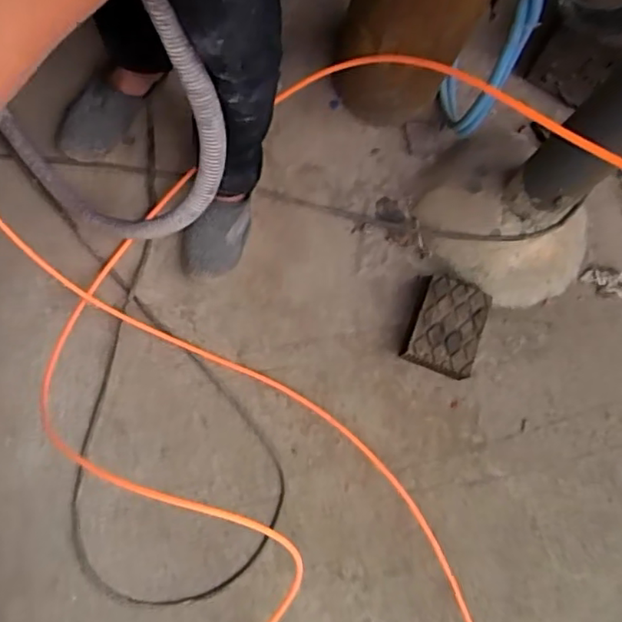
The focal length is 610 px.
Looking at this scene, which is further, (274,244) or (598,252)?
(598,252)

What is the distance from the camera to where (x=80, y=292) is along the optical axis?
1.177 meters

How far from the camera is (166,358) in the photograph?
1.228 meters

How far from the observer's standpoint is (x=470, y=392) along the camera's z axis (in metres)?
1.324

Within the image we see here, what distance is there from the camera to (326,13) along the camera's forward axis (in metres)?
1.518

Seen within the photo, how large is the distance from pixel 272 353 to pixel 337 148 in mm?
512

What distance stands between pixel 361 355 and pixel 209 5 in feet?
2.542

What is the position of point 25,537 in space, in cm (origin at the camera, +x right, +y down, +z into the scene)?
(-50.8, 40.4, 109.0)

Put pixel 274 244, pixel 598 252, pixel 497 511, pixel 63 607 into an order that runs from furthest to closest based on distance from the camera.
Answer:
pixel 598 252 > pixel 274 244 > pixel 497 511 > pixel 63 607

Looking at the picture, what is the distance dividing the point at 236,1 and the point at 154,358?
0.755 metres

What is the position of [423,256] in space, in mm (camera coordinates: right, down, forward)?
(250, -120, 1356)

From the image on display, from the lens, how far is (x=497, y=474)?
1218mm

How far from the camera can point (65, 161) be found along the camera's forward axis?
4.137 ft

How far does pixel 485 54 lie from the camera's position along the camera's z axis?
59.78 inches

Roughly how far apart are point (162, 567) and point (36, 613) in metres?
0.219

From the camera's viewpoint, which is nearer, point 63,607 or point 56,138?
point 63,607

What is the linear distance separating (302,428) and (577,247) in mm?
774

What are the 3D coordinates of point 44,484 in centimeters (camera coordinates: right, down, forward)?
(-48.8, 31.9, 112.2)

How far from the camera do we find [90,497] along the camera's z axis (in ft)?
3.716

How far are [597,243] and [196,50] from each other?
1116mm

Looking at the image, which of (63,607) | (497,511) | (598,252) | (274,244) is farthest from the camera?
(598,252)

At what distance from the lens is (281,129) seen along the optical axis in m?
1.415

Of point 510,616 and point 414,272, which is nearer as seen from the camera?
point 510,616
